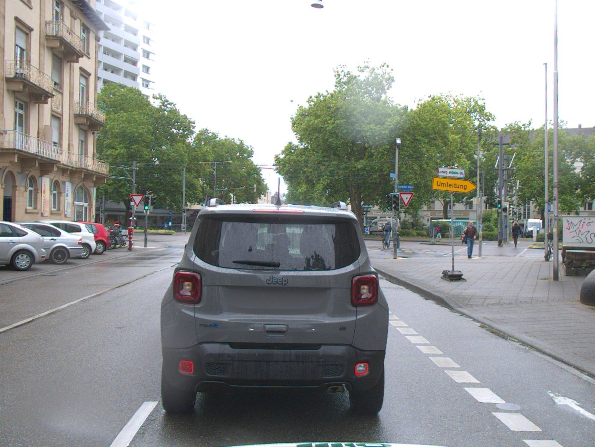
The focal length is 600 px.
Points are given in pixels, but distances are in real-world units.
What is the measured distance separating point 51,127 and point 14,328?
29595 millimetres

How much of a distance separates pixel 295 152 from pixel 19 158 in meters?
47.1

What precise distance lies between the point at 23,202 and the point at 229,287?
32320mm

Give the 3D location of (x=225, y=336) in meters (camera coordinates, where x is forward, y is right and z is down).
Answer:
(4.29, -0.51, 0.77)

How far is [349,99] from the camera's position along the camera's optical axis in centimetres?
7284

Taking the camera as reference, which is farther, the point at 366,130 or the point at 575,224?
the point at 366,130

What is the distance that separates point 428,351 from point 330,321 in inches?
149

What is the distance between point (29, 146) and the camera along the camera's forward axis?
3407cm

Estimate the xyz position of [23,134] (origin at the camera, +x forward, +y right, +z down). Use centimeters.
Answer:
(3373, -1520, -470)

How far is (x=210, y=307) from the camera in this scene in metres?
4.31

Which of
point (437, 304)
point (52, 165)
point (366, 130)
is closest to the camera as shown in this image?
point (437, 304)

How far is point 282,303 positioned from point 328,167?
67.2 meters

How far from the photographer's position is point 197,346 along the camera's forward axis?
4.26 meters

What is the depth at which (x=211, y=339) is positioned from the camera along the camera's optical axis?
168 inches

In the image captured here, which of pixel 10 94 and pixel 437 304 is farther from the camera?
pixel 10 94

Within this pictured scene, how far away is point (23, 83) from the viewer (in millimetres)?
31109

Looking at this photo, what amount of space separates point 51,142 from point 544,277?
29743 millimetres

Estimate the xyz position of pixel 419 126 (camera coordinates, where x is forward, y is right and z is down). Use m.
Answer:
(70.91, 14.51, -10.98)

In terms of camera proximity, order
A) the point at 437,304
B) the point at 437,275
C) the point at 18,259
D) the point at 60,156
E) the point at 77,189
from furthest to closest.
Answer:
1. the point at 77,189
2. the point at 60,156
3. the point at 18,259
4. the point at 437,275
5. the point at 437,304

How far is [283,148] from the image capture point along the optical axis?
7728cm

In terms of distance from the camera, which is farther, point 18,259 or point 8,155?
point 8,155

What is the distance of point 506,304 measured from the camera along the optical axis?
11.7 metres

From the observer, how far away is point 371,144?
261 feet
